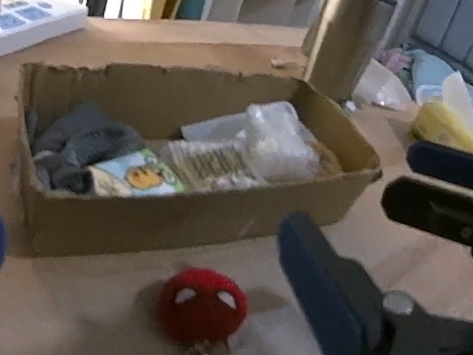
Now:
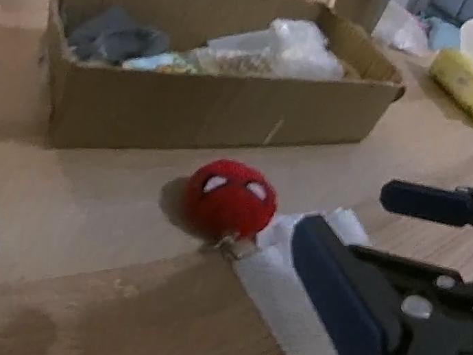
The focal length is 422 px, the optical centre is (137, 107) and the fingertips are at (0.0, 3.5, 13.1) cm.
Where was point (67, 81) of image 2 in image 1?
[36, 205]
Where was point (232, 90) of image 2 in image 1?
[203, 203]
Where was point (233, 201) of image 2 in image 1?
[204, 311]
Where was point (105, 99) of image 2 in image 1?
[75, 220]
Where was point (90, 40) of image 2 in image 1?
[60, 145]
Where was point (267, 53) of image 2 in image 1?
[241, 142]
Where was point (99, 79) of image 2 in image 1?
[67, 207]
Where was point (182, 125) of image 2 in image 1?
[154, 233]
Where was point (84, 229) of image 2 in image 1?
[61, 340]
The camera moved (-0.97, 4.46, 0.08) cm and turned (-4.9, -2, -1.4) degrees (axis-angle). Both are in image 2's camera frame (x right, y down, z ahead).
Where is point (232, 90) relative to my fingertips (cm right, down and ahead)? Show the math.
In image 1: (203, 203)
Lens distortion: small
With the camera's turn undone = (203, 203) rotated by (4.9, 2, 1.4) degrees = (215, 168)
Disparity in y = 168 - 90 = 78 px
Pixels from centre = 168 - 107 = 61 px
Depth = (focal length * move down - pixels from centre * move ahead) / disparity = (422 * 4.46 - 61 * 0.08) / 78 = (1882.12 - 4.88) / 78 = 1877.24 / 78 = 24.1 cm
Right of the camera = (x - centre x) * depth / focal length = (232 - 137) * 24.1 / 422 = 5.4 cm
Down from the camera = (y - centre y) * depth / focal length = (90 - 107) * 24.1 / 422 = -1.0 cm
Offset = (right, down, depth) - fingertips = (5.4, -1.0, 24.1) - (0.0, 3.5, 13.1) = (5.4, -4.5, 11.0) cm
Would closing now pinch that exact spot? no
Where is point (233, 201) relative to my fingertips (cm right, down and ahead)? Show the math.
In image 1: (204, 311)
Lens distortion: too large to triangulate
Depth: about 21.2 cm
Right of the camera: about 5.0 cm
Down from the camera: about 4.9 cm
Offset = (right, down, depth) - fingertips = (5.0, 4.9, 21.2) - (0.0, 3.5, 13.1) = (5.0, 1.4, 8.1) cm
Would closing now pinch that exact spot? no
